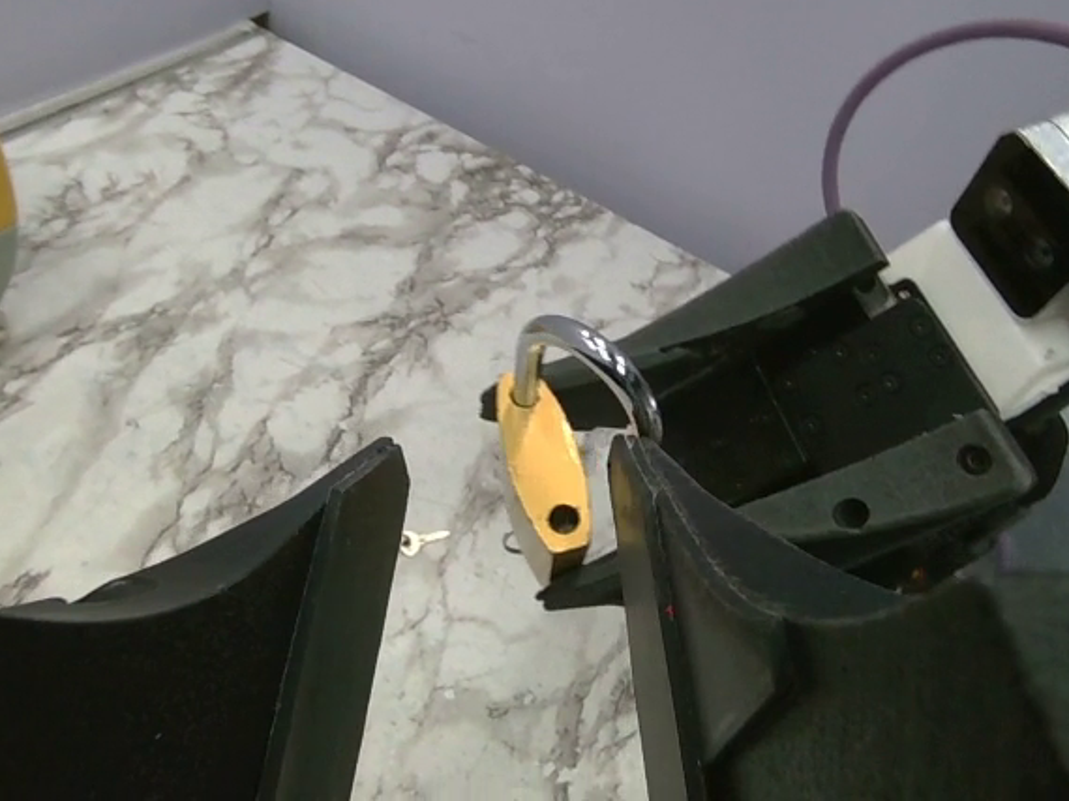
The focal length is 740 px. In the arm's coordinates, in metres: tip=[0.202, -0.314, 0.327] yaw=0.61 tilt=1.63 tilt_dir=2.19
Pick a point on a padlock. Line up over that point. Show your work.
Padlock: at (548, 464)
Spot straight below the gripper: below the image
Offset right in the image ~ 0.014 m
Offset up in the image ~ 0.012 m
Image right, in the arm's axes = (cos(yaw), sin(yaw)) = (cos(0.61), sin(0.61)) = (0.820, 0.573)
Image up, in the arm's axes = (-sin(yaw), cos(yaw)) = (-0.573, 0.820)
Move = offset right * image right + offset up * image up = 0.014 * (0.820, 0.573) + 0.012 * (-0.573, 0.820) = (0.005, 0.018) m
Goal = tip + move = (0.202, -0.314) + (0.005, 0.018) = (0.207, -0.296) m
Length of the move = sqrt(0.005**2 + 0.018**2) = 0.019 m
Lined up before the move (within 0.02 m)? 0.019 < 0.02, so yes
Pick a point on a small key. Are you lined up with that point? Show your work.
Small key: at (424, 539)
Spot straight below the gripper: below the image
Offset right in the image ~ 0.004 m
Offset up in the image ~ 0.153 m
Image right, in the arm's axes = (cos(yaw), sin(yaw)) = (cos(0.61), sin(0.61)) = (0.820, 0.573)
Image up, in the arm's axes = (-sin(yaw), cos(yaw)) = (-0.573, 0.820)
Move = offset right * image right + offset up * image up = 0.004 * (0.820, 0.573) + 0.153 * (-0.573, 0.820) = (-0.084, 0.128) m
Goal = tip + move = (0.202, -0.314) + (-0.084, 0.128) = (0.118, -0.186) m
Length of the move = sqrt((-0.084)**2 + 0.128**2) = 0.153 m
Lined up (within 0.02 m)? 0.153 >= 0.02, so no
